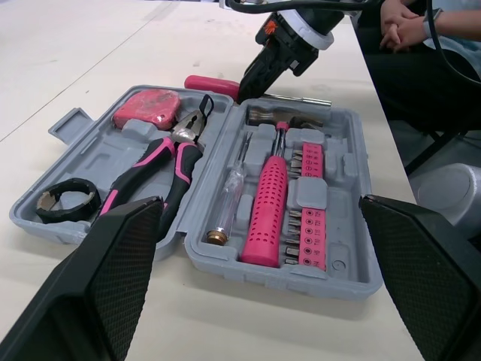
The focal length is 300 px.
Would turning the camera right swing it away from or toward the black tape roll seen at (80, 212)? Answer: Away from
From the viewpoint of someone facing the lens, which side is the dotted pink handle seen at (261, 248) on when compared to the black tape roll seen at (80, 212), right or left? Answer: Left
